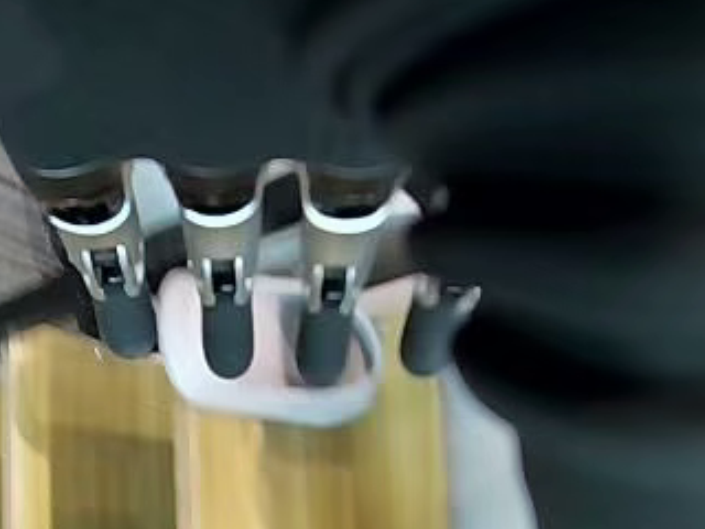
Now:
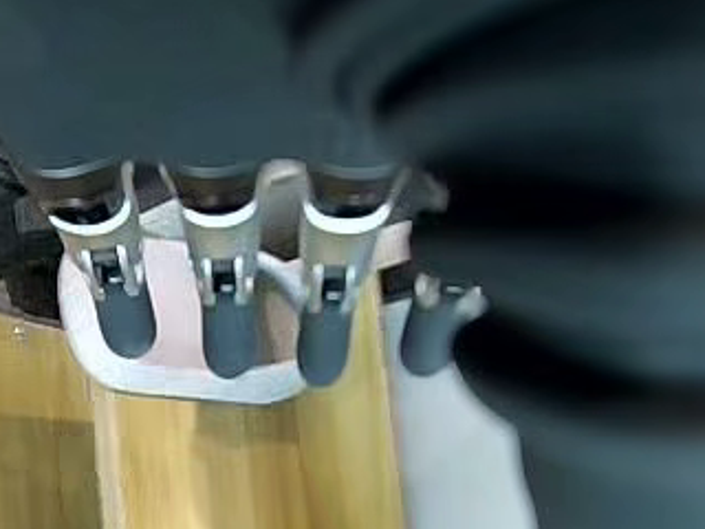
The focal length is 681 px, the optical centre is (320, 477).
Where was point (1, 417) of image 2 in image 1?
[78, 432]
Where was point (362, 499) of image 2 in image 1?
[404, 519]
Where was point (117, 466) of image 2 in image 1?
[192, 473]
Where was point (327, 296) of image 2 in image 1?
on the gripper
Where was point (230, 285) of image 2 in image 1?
on the gripper
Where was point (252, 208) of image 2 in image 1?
on the gripper
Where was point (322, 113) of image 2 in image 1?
on the gripper
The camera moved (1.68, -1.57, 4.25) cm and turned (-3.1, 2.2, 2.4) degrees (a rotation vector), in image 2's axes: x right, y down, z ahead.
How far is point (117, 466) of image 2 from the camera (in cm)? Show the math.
In image 1: (192, 473)
Lens distortion: small
Corrected for the turn = (192, 473) rotated by (3.1, -2.2, -2.4) degrees = (164, 442)
Disparity in x = 164 − 117 = 47 px
Pixels from centre = 164 − 320 = -156 px
Depth = (focal length × move right − pixels from centre × move ahead) / disparity = (681 × 1.68 − (-156) × 4.25) / 47 = (1144.08 − (-663)) / 47 = 1807.08 / 47 = 38.4 cm
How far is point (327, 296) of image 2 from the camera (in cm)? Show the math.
In image 1: it moves with the camera, so can't triangulate
Estimated depth ≈ 15.2 cm
